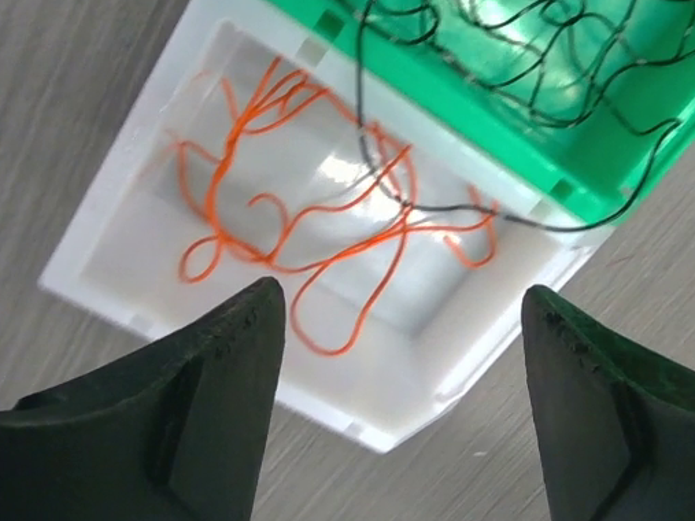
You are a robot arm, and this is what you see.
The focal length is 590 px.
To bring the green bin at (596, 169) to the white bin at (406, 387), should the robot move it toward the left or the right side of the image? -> left
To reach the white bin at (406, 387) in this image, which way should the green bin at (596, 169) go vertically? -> down
